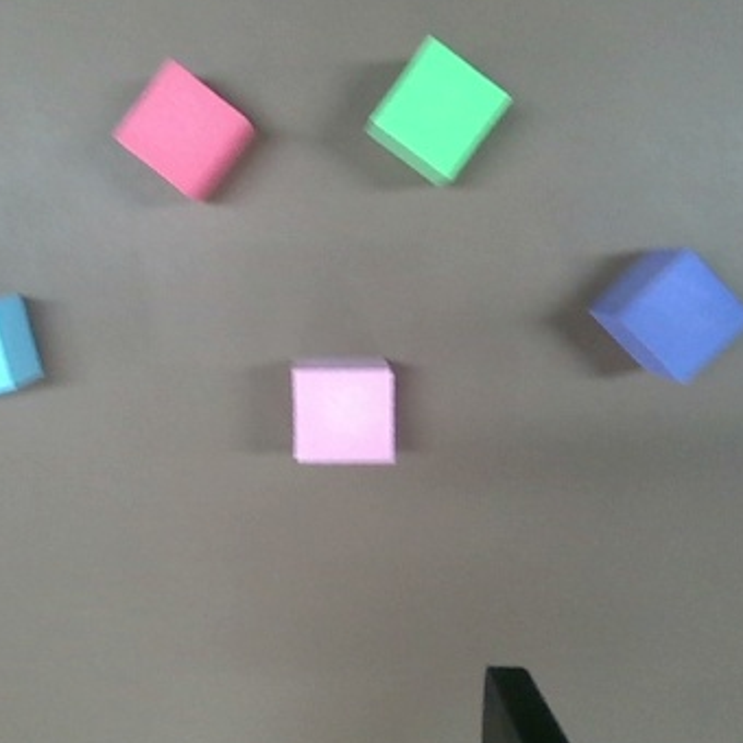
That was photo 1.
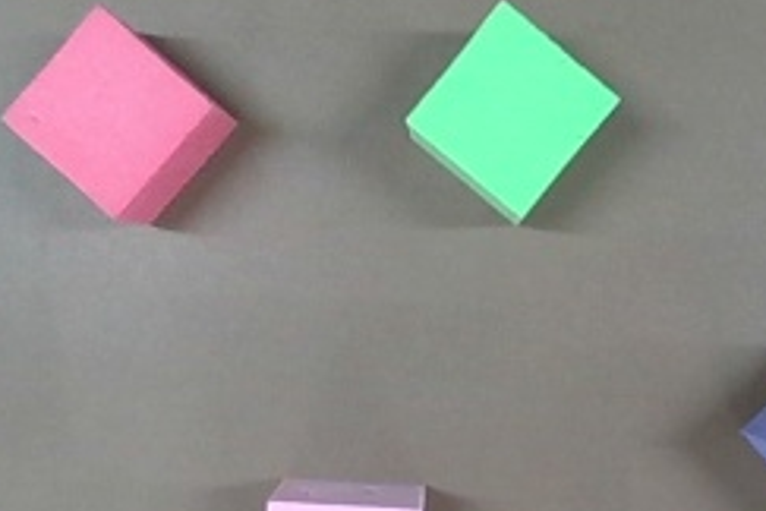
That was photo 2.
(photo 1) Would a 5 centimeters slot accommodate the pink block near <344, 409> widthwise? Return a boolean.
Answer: false
